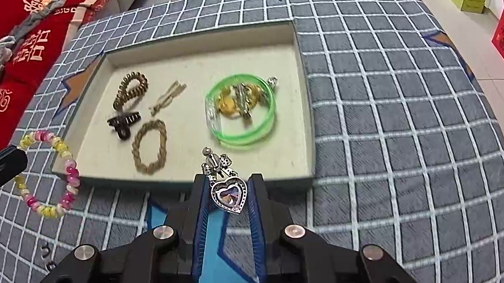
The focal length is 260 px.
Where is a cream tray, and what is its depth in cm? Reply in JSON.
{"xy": [265, 51], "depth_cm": 33.3}
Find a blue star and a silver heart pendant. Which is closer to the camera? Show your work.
Blue star: at (223, 278), depth: about 18.6 cm
Silver heart pendant: at (229, 194), depth: about 12.0 cm
Compare the depths: 12.0 < 18.6
Closer: silver heart pendant
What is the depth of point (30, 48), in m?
0.892
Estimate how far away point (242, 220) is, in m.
0.213
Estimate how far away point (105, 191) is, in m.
0.264
